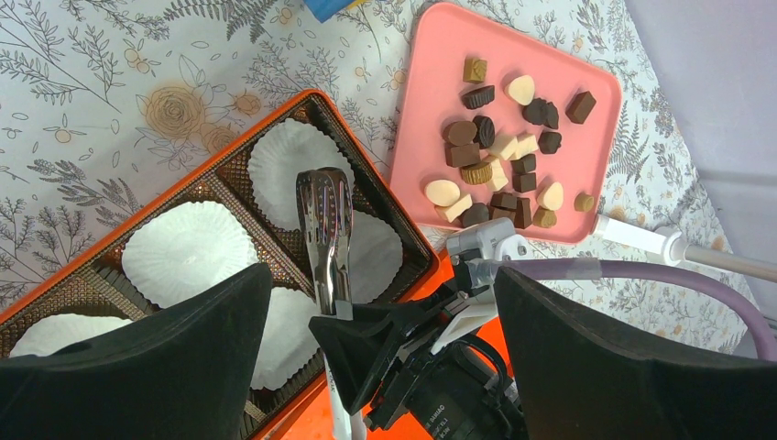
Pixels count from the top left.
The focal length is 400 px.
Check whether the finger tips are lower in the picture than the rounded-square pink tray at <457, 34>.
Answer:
Yep
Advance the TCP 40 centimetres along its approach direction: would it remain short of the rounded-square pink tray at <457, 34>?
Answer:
Nope
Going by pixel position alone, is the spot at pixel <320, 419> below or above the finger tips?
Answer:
Below
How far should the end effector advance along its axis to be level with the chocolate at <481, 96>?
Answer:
28.4 centimetres
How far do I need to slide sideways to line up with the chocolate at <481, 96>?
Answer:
Right by 9.6 centimetres
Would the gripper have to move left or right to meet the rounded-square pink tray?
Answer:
Right
